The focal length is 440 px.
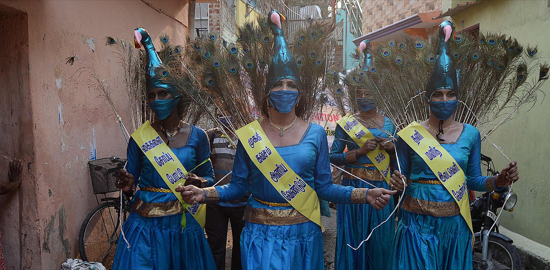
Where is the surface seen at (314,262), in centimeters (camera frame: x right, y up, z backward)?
(25, -79, -276)

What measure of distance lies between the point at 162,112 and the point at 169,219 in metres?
0.80

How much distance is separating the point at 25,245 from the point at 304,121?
9.73 feet

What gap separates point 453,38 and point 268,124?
1.82m

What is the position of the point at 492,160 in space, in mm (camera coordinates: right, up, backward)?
(3217, -372, -6555)

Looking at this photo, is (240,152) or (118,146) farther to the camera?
(118,146)

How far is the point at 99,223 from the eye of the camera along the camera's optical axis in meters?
4.97

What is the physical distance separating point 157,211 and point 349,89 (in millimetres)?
2417

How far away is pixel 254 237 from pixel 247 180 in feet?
1.38

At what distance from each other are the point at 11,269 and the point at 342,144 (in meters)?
3.46

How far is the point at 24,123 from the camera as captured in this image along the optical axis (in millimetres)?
3926

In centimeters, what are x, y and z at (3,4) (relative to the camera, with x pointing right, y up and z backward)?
(-216, 104, -353)

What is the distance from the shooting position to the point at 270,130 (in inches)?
114

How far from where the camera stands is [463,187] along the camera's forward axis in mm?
3189

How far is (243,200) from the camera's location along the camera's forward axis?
4.14 meters

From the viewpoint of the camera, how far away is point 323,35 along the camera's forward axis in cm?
326

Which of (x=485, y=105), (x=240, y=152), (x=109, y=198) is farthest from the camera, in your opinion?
(x=109, y=198)

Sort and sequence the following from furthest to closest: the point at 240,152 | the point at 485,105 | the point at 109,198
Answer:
the point at 109,198
the point at 485,105
the point at 240,152

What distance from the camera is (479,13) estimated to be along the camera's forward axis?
7.18 meters

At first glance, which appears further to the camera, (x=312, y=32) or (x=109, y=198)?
(x=109, y=198)

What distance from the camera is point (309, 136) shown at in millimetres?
2822

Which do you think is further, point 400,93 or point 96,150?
point 96,150

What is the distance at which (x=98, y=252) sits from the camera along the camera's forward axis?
4977 millimetres
